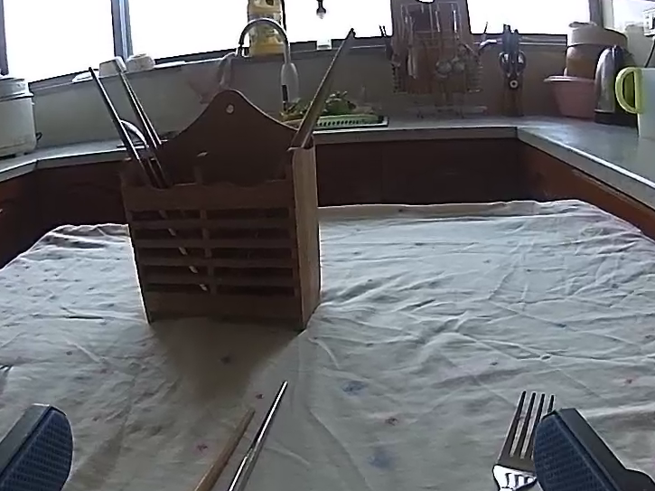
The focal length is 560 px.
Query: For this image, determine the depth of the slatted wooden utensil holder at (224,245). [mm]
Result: 426 mm
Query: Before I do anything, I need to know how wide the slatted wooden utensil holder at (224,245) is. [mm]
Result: 156 mm
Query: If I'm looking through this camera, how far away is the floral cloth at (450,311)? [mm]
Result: 432 mm
